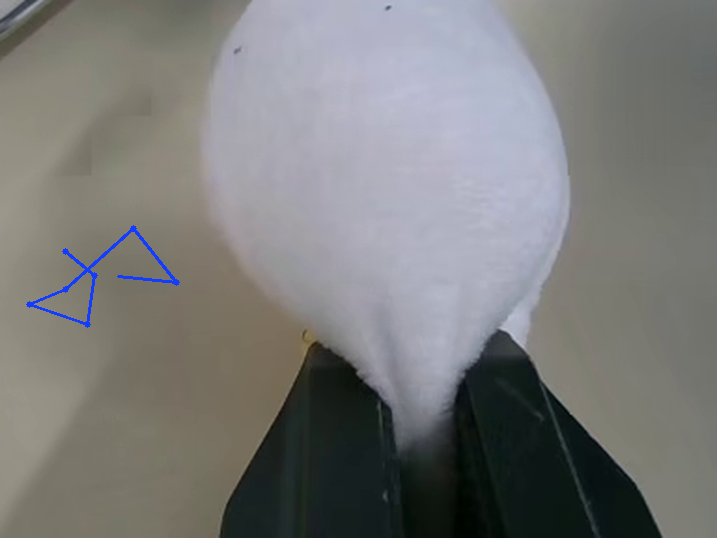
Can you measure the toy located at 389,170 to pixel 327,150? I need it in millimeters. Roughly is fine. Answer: 7 mm
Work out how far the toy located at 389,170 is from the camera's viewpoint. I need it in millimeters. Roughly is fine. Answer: 78 mm
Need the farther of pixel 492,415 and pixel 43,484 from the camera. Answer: Pixel 43,484
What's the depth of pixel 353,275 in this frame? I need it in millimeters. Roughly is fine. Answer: 75 mm
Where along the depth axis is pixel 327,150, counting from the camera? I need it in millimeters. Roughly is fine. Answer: 79 mm
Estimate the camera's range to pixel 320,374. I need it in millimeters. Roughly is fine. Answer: 71 mm
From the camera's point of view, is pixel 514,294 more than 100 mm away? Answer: No
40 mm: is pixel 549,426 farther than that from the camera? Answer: Yes
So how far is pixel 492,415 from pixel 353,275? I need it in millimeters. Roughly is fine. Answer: 19 mm
